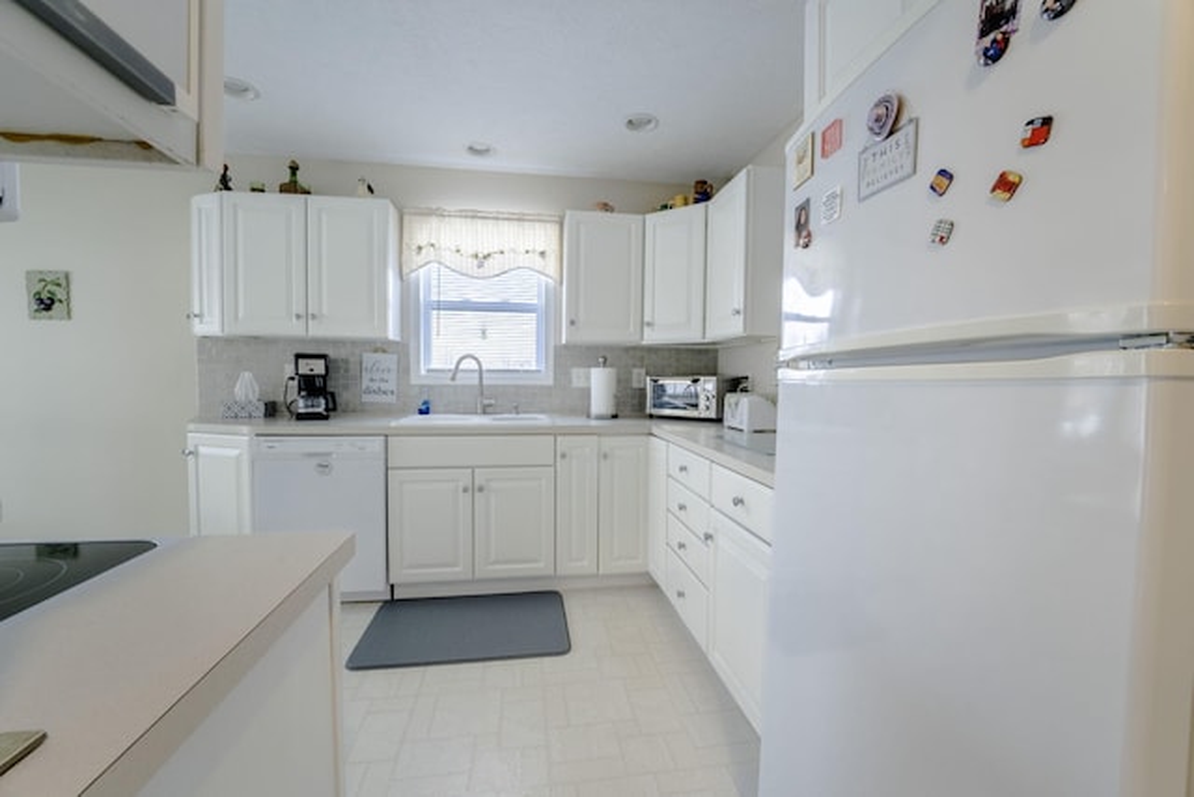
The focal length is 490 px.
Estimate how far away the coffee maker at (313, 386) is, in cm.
261.9
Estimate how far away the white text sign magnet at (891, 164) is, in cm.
74.6
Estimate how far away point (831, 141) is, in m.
0.896
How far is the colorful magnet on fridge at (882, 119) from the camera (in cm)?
75.3
